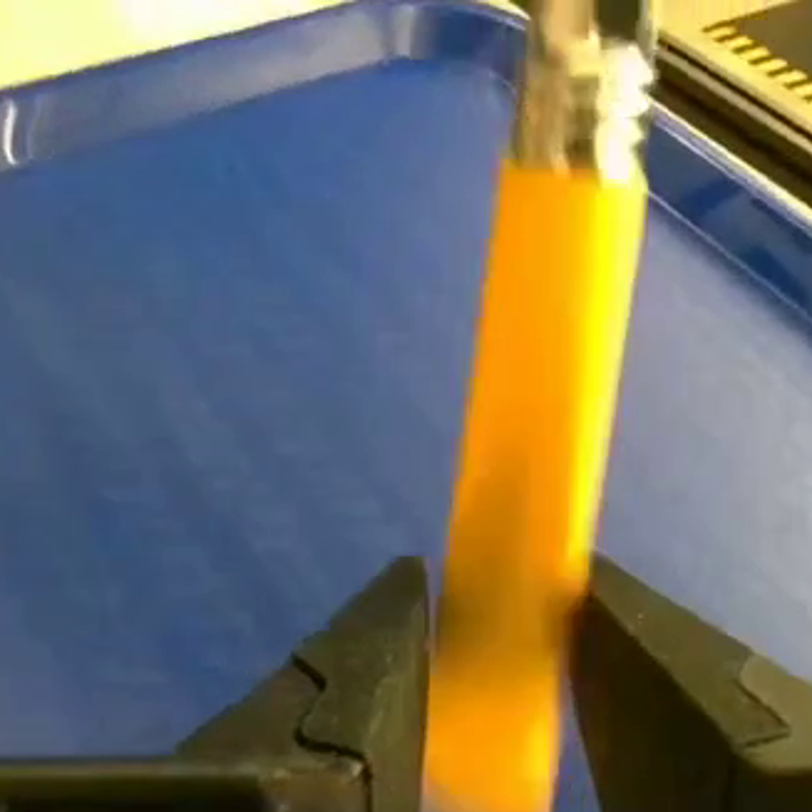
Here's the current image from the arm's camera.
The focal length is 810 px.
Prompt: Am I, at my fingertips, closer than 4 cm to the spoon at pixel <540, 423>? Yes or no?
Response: yes

